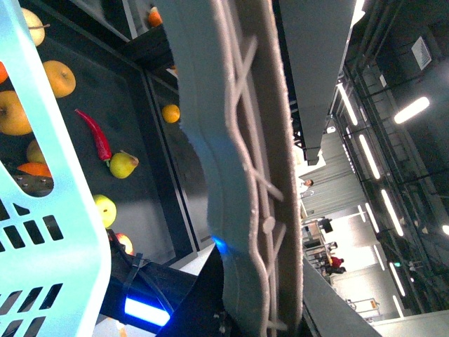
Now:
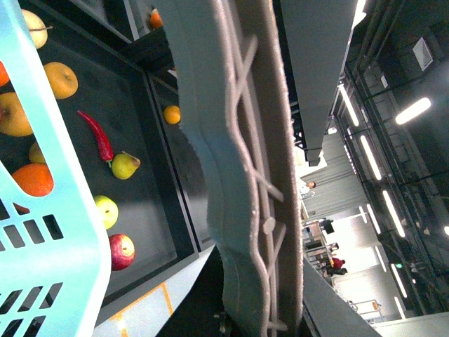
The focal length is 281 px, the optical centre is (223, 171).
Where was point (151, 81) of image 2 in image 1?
[149, 80]
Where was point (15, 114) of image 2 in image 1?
[12, 113]
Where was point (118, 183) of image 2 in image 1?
[116, 182]
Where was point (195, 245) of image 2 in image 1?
[194, 244]
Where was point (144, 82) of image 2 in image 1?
[143, 81]
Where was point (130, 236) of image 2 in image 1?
[129, 235]
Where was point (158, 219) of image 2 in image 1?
[157, 218]
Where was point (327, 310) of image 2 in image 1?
on the gripper
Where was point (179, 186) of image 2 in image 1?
[178, 185]
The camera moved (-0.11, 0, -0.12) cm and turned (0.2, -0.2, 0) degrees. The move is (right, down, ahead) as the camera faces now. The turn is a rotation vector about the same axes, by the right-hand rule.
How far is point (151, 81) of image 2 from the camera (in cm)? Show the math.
Same point in image 1: (149, 80)
Lens distortion: small
Corrected for the turn = (149, 80) rotated by (-0.2, 0.2, 0) degrees = (150, 81)
Shift in x = 150 - 151 = -1 px, too small to triangulate
Estimated depth ≈ 107.2 cm
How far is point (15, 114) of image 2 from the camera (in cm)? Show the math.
Same point in image 1: (12, 113)
Lens distortion: small
Corrected for the turn = (12, 113) rotated by (-0.2, 0.2, 0) degrees = (14, 114)
Shift in x = 14 - 15 = -1 px, too small to triangulate
Estimated depth ≈ 48.7 cm
